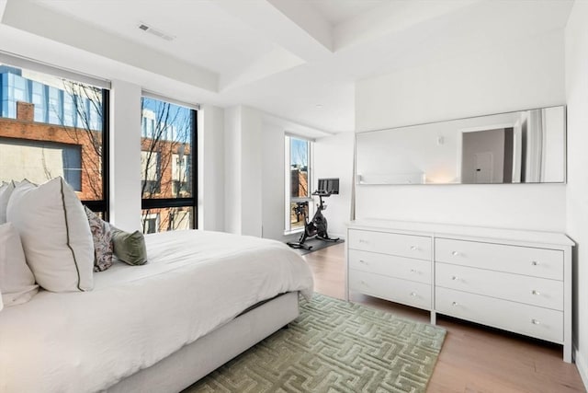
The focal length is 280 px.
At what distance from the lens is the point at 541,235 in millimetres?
2049

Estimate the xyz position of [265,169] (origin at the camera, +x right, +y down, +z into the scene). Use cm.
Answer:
(-56, -52, 539)

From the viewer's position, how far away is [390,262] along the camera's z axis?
2494 millimetres

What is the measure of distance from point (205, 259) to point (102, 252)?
1.86ft

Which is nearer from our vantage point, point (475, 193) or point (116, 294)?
point (116, 294)

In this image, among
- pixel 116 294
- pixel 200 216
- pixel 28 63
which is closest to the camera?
pixel 116 294

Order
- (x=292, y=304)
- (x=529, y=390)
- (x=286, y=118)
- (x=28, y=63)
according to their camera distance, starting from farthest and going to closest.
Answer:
(x=286, y=118), (x=28, y=63), (x=292, y=304), (x=529, y=390)

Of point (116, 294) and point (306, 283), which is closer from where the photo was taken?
point (116, 294)

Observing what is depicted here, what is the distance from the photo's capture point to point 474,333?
7.02 feet

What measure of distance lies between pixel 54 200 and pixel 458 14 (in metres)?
2.68

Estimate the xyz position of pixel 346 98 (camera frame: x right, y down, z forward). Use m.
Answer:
(0.74, -1.36, 3.89)

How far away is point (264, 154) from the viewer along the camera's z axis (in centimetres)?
532

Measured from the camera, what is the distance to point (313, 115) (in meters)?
4.79

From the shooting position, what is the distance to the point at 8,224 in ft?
3.89

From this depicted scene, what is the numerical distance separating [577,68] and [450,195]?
122 cm

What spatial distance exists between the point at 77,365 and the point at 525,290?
2.54 m

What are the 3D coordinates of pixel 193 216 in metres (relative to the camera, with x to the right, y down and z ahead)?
(-1.52, 0.30, 4.19)

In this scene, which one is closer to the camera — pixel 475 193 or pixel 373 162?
pixel 475 193

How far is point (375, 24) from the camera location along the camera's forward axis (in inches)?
89.6

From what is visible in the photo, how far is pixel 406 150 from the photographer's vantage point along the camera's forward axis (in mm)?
2859

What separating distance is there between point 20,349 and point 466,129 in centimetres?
315

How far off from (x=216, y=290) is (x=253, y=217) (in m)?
2.83

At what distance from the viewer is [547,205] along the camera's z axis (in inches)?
85.8
